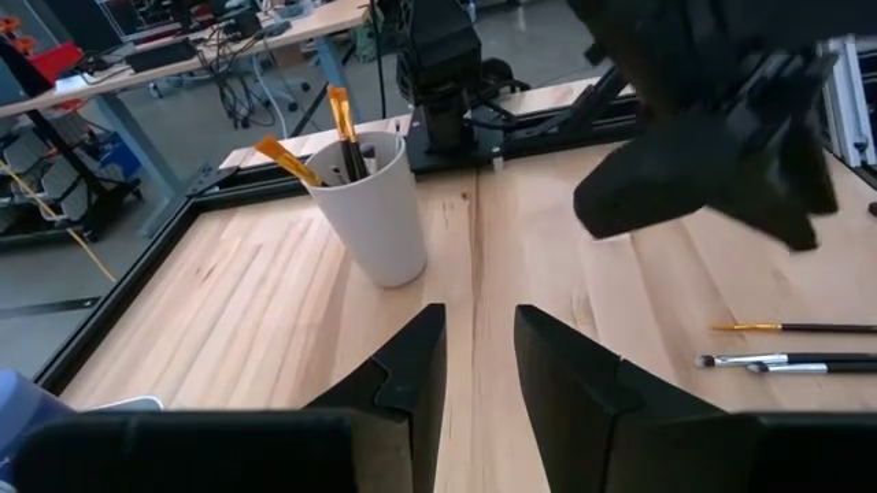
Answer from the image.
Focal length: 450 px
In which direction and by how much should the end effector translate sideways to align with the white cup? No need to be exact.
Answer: left 7 centimeters
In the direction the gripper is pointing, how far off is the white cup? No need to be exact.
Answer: 23 centimeters
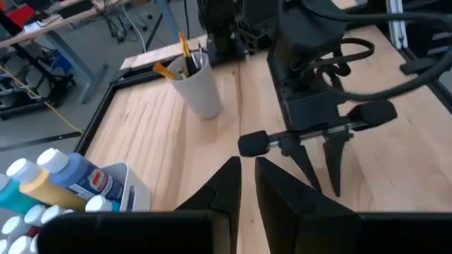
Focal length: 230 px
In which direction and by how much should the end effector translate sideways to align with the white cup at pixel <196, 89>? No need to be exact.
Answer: left 7 centimeters
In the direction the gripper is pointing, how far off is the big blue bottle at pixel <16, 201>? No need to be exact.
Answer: 17 centimeters
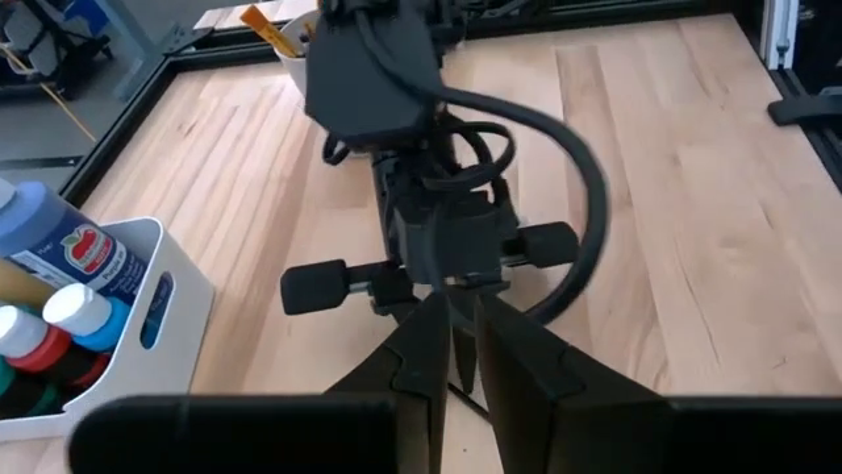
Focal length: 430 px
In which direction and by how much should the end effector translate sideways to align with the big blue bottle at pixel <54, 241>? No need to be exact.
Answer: left 24 centimeters
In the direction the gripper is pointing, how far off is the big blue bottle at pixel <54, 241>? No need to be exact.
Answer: 15 centimeters
